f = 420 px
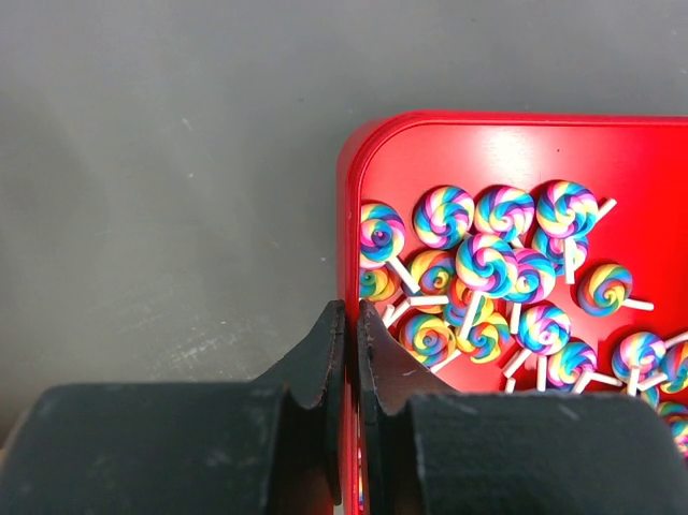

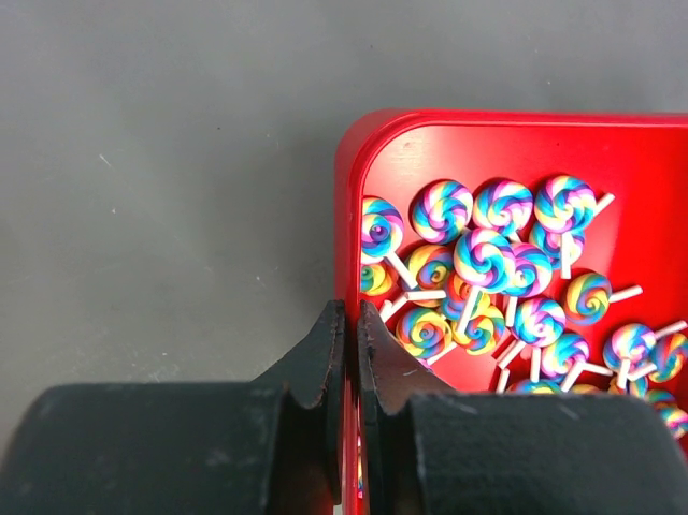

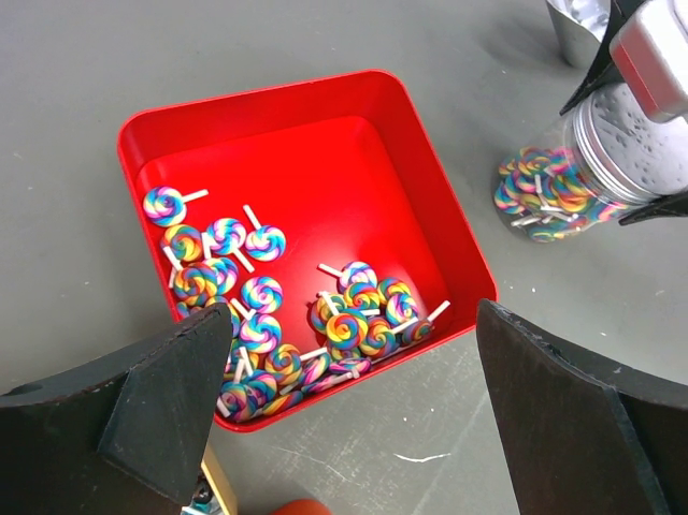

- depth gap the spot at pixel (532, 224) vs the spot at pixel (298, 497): 2.8 in
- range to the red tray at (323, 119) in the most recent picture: 12.6 in
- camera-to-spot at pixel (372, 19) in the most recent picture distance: 14.4 in
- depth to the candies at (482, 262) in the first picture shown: 6.8 in
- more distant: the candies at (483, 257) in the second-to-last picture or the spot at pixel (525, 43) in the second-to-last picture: the spot at pixel (525, 43) in the second-to-last picture
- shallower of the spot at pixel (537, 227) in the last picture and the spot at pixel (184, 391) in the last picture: the spot at pixel (184, 391) in the last picture
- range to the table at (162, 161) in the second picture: 7.8 in
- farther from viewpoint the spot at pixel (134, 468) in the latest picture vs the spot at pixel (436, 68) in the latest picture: the spot at pixel (436, 68) in the latest picture
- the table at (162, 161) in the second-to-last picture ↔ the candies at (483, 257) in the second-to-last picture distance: 6.1 in
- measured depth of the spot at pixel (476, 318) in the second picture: 7.8 in
